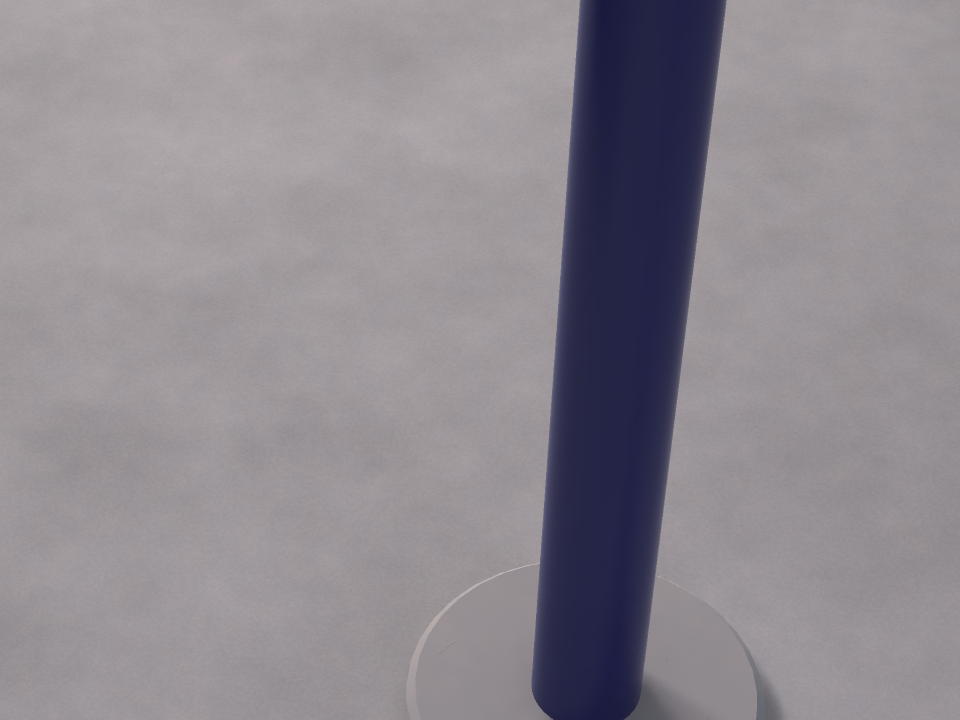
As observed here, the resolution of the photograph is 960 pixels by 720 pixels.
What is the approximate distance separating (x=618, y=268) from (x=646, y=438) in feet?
0.15

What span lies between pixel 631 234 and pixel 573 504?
7.3cm

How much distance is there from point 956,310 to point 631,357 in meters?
0.23

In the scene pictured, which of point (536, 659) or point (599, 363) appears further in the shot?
point (536, 659)

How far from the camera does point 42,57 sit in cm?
69.8

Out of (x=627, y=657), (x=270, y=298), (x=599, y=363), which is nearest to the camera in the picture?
(x=599, y=363)

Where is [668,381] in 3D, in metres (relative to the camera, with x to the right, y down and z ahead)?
(0.037, 0.004, 0.423)

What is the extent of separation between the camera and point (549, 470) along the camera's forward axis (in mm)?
447

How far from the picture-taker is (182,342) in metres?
0.59

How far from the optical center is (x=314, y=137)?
26.35 inches

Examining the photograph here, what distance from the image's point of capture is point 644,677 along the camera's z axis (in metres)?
0.50

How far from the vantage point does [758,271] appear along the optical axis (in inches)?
24.66

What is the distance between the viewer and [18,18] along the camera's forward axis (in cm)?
71.5

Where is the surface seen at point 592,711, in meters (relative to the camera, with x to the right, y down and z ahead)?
(0.025, 0.079, 0.484)

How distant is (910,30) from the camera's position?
2.380 feet

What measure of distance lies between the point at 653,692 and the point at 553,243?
0.581 ft

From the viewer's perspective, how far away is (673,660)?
0.50 metres

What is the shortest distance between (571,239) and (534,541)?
0.15 meters

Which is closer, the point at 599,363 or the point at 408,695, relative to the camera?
the point at 599,363

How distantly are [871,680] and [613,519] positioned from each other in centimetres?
10.5

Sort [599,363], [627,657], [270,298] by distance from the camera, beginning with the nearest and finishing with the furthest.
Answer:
[599,363], [627,657], [270,298]

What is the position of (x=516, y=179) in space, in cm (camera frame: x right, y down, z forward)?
(1.1, -5.5, 65.6)
